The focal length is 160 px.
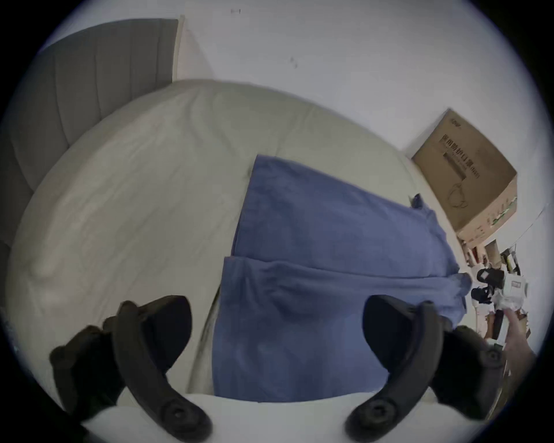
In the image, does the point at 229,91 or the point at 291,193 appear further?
the point at 229,91

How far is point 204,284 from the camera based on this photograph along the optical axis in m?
0.140

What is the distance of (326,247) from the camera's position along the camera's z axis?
0.201 meters

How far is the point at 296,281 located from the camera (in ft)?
0.539

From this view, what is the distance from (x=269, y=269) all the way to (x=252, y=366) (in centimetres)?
9.8

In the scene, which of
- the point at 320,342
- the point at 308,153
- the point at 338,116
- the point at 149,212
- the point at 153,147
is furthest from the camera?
the point at 338,116

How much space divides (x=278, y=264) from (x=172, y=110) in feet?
1.473

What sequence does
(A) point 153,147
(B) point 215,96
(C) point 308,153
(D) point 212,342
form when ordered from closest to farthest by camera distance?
(D) point 212,342 < (A) point 153,147 < (C) point 308,153 < (B) point 215,96

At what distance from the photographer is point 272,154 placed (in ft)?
0.929

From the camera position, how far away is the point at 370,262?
0.210m

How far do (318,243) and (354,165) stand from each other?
0.278m

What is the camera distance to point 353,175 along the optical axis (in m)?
0.335

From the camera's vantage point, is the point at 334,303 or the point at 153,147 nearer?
the point at 334,303

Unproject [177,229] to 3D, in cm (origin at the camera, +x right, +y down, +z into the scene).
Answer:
(-10.9, 0.8, 15.9)

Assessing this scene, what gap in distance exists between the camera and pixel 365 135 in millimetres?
599

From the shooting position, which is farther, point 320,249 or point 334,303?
point 320,249

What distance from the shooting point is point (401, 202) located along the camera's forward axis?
35.8 centimetres

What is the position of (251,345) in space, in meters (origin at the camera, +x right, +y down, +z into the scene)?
(-0.023, 0.111, 0.120)

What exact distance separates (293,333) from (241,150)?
0.911 ft

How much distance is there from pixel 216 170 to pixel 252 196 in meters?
0.070

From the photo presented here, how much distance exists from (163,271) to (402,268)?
0.345m

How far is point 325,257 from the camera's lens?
19.3 cm

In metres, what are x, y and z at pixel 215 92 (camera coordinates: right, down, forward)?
(-0.219, -0.457, 0.433)
